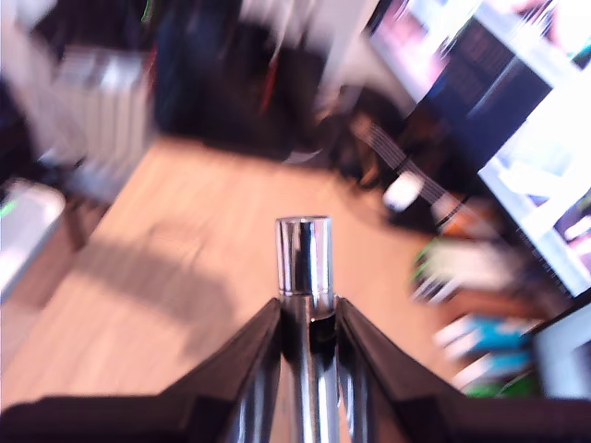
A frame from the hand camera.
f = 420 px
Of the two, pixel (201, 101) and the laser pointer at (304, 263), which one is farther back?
Out of pixel (201, 101) and the laser pointer at (304, 263), the one further from the camera is pixel (201, 101).
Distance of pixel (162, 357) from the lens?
The distance from the camera to pixel (162, 357) is 428 mm.
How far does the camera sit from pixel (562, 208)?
From the lens, pixel (562, 208) is about 514 mm away.
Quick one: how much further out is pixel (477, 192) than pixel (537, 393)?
The depth offset of pixel (477, 192) relative to pixel (537, 393) is 204 mm.
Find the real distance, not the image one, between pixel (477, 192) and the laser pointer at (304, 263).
Measured point to point, pixel (477, 192) and the laser pointer at (304, 263) are 572 mm apart.
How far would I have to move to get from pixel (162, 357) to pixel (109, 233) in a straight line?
Measured in 3D, the distance from pixel (162, 357) to pixel (109, 233) is 170 mm.
